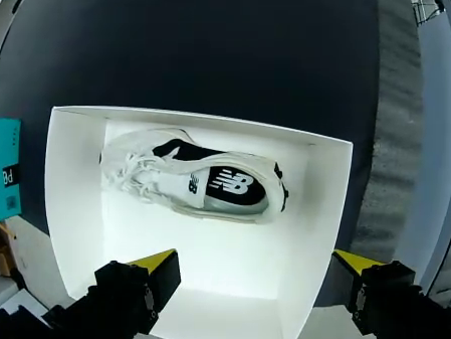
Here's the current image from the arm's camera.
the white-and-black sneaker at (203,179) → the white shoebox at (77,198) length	23.7 cm.
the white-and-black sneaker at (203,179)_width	8.7 cm.
